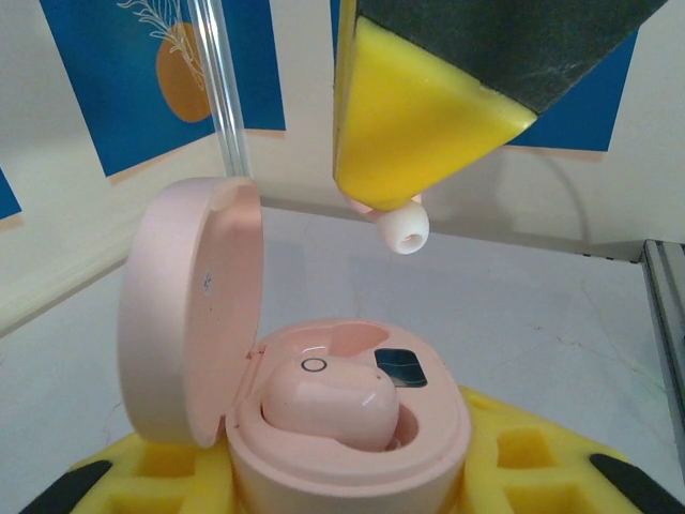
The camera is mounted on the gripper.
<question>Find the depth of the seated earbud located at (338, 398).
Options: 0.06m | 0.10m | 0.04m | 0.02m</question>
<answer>0.06m</answer>
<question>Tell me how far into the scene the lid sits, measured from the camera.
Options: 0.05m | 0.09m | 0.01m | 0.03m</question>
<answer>0.05m</answer>
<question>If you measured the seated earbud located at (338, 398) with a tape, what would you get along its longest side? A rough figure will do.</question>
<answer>0.02m.</answer>
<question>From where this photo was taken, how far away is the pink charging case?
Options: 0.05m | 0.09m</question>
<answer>0.05m</answer>
